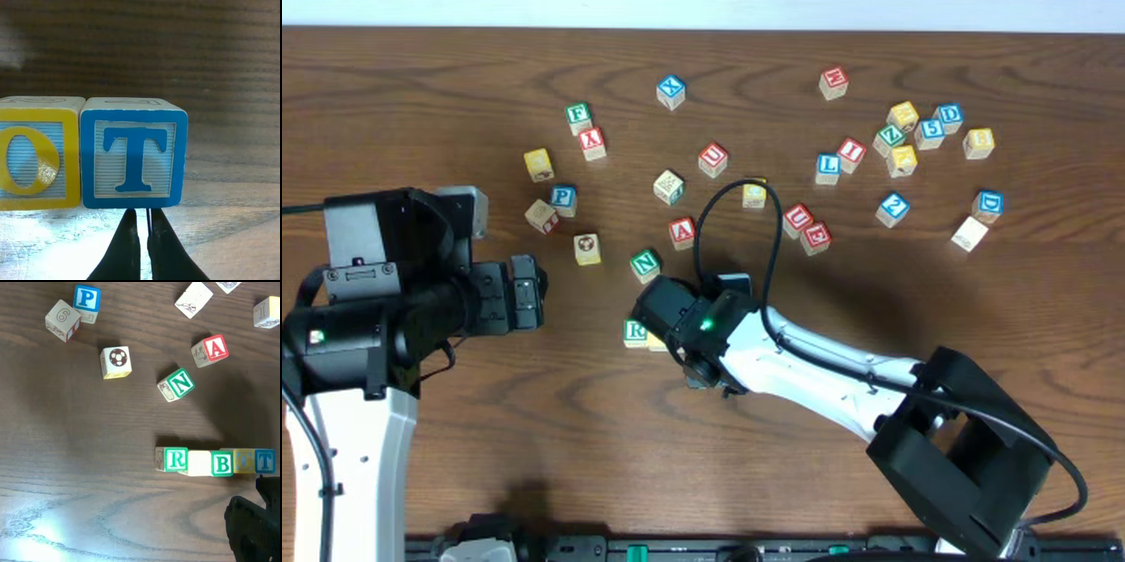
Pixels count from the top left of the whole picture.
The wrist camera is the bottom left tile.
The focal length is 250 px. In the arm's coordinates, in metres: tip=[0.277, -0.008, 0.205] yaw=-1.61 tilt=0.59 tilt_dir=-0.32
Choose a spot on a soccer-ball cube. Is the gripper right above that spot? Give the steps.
Soccer-ball cube: at (116, 361)
Spot straight below the gripper: (69, 468)
Gap right in the picture ≈ 0.048 m
Gap up in the picture ≈ 0.126 m
Picture right, in the arm's axes = (cos(yaw), sin(yaw)) = (cos(-1.61), sin(-1.61)) = (-0.039, -0.999)
Picture up, in the arm's axes = (-sin(yaw), cos(yaw)) = (0.999, -0.039)
Move = gap right × picture right + gap up × picture up = 0.048 × (-0.039, -0.999) + 0.126 × (0.999, -0.039) = (0.124, -0.053) m
New position = tip + move = (0.277, -0.008) + (0.124, -0.053) = (0.401, -0.061) m
Distance to move = √(0.124² + (-0.053)²) = 0.135 m
Lined up (within 0.02 m)? 0.135 ≥ 0.02, so no
